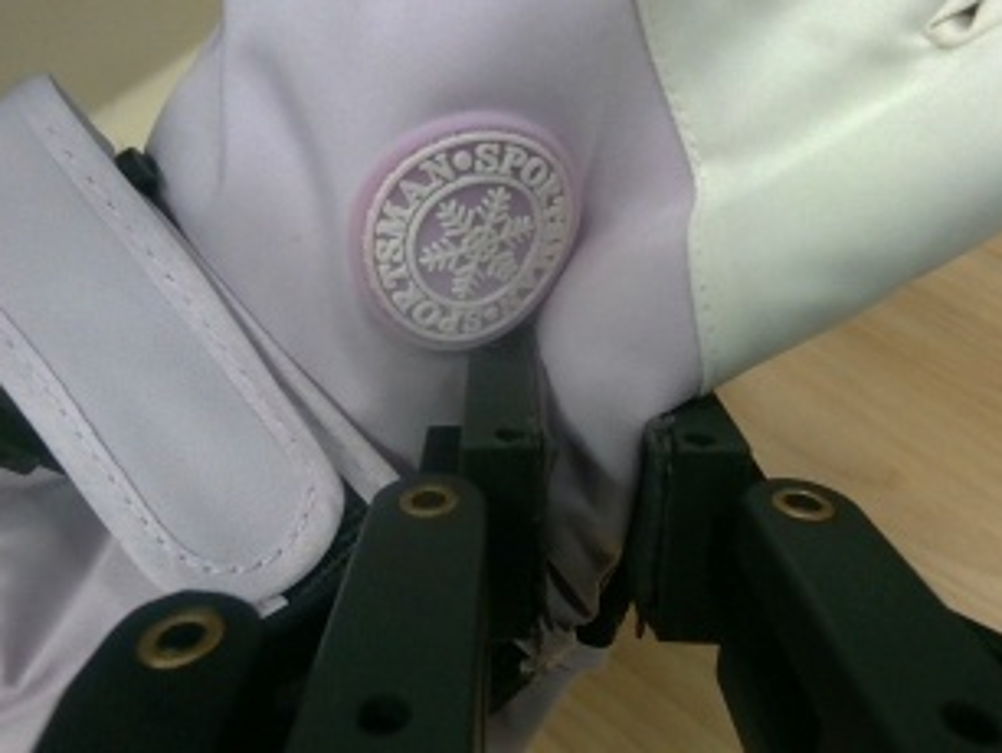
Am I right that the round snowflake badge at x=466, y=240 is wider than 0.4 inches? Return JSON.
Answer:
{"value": true}
